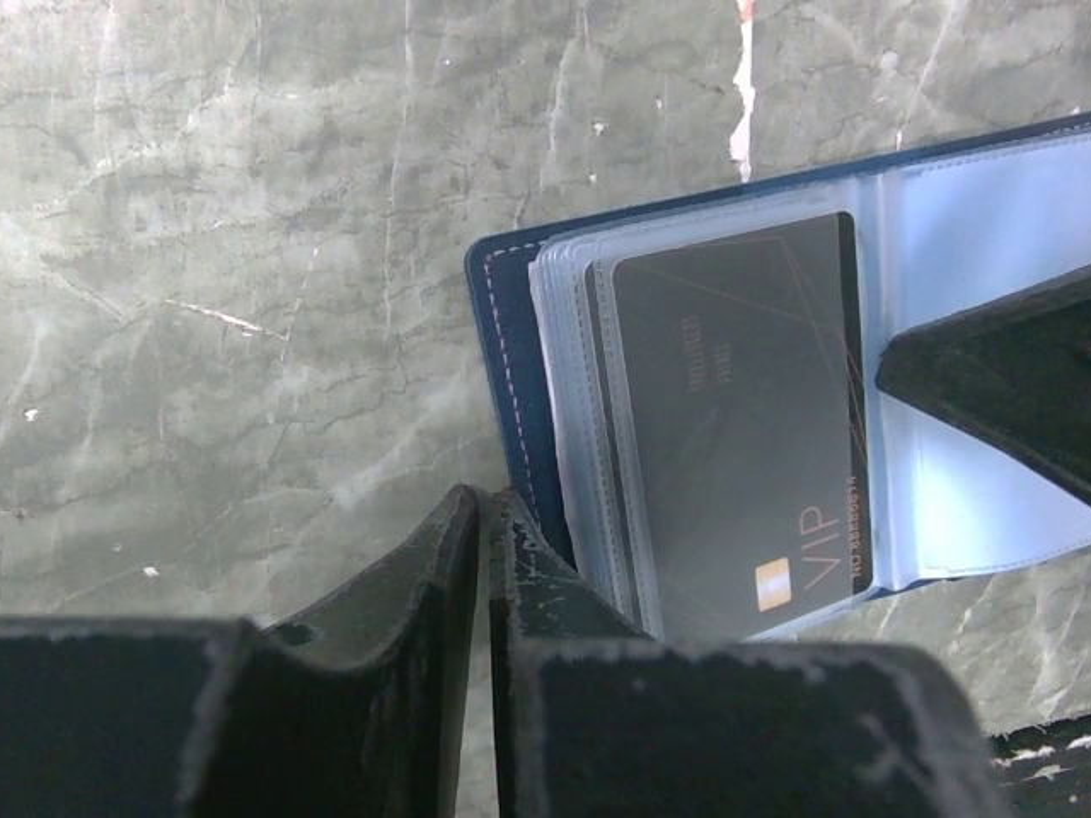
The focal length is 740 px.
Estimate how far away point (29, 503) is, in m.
0.133
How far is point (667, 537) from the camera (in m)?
0.154
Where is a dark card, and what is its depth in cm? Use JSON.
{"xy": [738, 316], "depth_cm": 14.9}
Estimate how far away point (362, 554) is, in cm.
15.0
